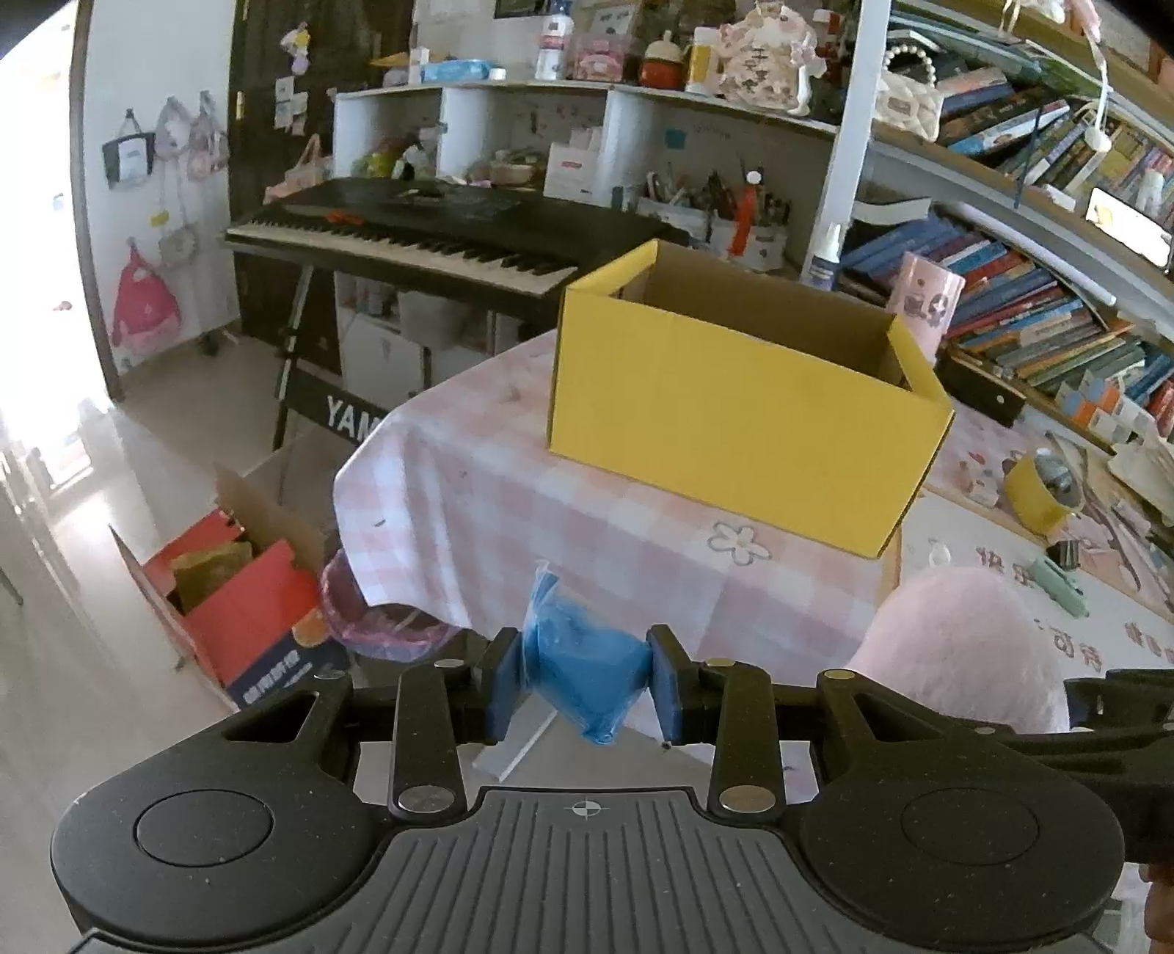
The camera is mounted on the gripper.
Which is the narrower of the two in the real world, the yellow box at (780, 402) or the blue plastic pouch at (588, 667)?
blue plastic pouch
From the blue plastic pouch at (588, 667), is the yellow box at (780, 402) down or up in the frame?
up
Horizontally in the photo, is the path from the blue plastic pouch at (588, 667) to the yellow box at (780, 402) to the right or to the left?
right
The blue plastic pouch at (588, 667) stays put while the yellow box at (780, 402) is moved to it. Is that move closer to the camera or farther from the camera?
closer
